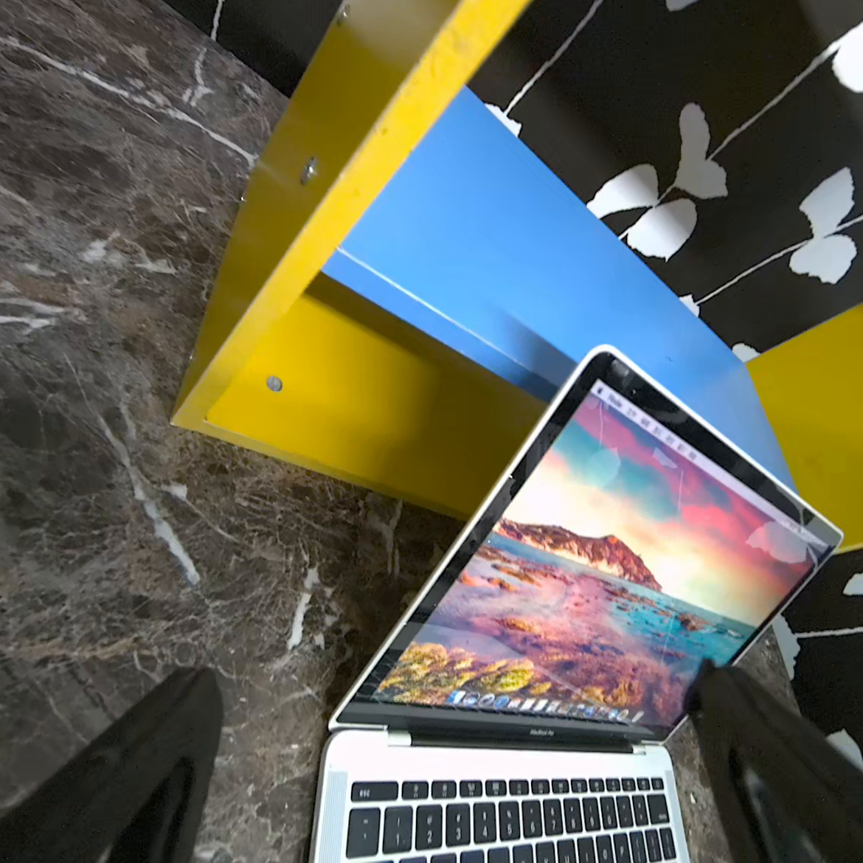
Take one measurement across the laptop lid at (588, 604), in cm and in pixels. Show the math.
Actual size ≈ 20.2 cm
Opposite edges: (484, 735), (723, 437)
Size in the image = √((723 − 484)² + (735 − 437)²) = 382 px
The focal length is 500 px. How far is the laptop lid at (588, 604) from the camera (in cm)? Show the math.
Depth = focal length × actual size / size in the image = 500 × 20.2 / 382 = 26.4 cm
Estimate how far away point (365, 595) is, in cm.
28.3
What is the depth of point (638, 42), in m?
0.436
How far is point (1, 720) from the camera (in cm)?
17.0
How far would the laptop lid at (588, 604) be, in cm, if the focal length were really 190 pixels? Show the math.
Depth = focal length × actual size / size in the image = 190 × 20.2 / 382 = 10.0 cm
